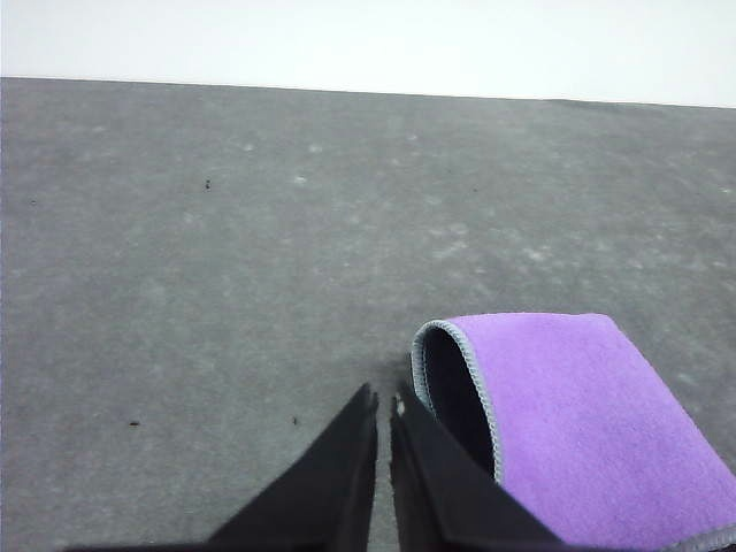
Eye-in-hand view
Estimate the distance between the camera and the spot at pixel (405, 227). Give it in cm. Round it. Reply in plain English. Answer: Maybe 42 centimetres.
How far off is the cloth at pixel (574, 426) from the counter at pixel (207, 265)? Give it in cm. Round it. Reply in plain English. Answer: Roughly 25 centimetres in a straight line.
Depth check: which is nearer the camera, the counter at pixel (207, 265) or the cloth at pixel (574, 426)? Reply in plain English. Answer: Going with the cloth.
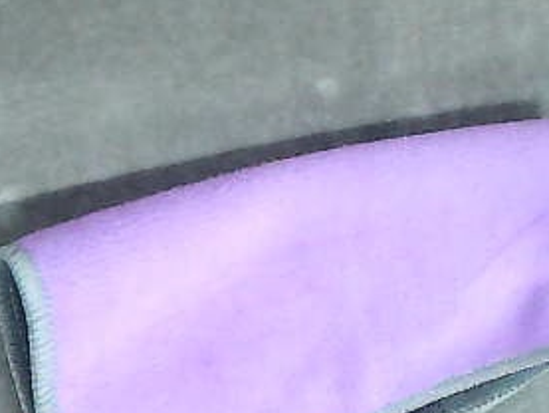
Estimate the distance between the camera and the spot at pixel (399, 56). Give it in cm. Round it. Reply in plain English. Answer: Maybe 35 centimetres.
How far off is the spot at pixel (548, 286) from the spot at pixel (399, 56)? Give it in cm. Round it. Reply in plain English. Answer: Roughly 12 centimetres in a straight line.
